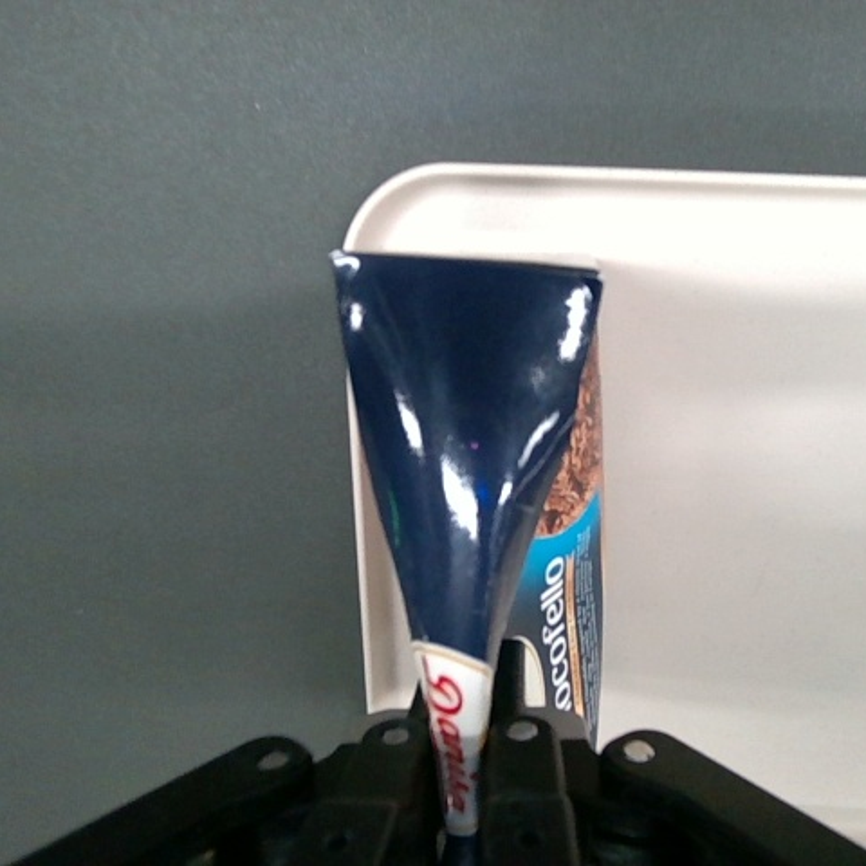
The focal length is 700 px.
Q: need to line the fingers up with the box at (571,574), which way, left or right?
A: right
